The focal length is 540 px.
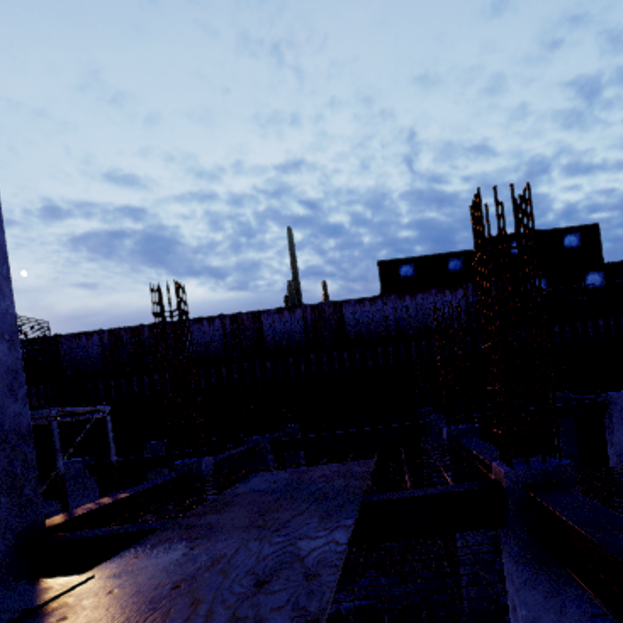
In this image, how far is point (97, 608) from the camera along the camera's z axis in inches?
108

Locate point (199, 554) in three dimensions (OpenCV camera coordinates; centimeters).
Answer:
(-73, 162, 352)

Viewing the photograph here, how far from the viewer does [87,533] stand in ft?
16.6

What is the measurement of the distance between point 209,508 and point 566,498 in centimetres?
332

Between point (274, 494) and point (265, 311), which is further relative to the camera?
point (265, 311)

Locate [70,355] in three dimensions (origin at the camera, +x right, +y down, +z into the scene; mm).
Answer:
(-11569, 2508, 28792)

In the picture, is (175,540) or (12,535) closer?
(175,540)

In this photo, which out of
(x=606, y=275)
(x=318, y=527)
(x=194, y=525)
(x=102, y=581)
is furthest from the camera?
(x=606, y=275)

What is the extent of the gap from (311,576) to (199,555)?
109 centimetres

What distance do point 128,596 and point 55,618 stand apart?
33 centimetres

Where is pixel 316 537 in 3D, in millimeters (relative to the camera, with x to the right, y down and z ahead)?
(32, 1525, 3481)

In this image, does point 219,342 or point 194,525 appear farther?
point 219,342

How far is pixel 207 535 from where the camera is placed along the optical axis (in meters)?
4.04

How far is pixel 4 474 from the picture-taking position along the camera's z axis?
5138 millimetres

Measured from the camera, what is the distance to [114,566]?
3.56m

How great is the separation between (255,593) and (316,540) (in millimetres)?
883

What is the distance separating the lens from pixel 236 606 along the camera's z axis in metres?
2.43

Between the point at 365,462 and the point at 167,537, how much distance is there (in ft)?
11.1

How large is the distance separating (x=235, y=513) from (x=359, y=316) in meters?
22.5

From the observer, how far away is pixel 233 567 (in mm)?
3080

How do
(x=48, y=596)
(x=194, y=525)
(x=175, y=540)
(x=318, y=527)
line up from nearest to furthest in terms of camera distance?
1. (x=48, y=596)
2. (x=318, y=527)
3. (x=175, y=540)
4. (x=194, y=525)

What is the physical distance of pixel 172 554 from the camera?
143 inches

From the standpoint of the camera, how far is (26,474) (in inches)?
213
